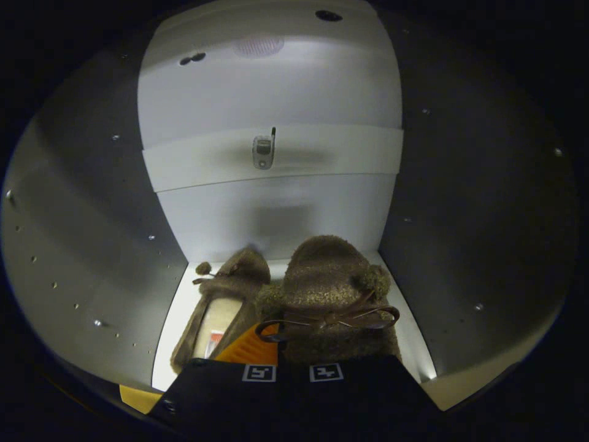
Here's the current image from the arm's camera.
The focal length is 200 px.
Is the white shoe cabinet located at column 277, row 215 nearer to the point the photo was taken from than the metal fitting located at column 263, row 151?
No.
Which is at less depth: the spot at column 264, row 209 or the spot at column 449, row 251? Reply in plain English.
the spot at column 449, row 251
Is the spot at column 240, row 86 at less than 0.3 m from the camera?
Yes.
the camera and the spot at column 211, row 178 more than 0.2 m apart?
Yes.
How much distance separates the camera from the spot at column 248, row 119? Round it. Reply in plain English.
Maybe 0.20 m.
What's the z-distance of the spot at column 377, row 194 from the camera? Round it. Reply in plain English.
Roughly 0.25 m from the viewpoint.
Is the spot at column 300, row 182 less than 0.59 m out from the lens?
Yes.
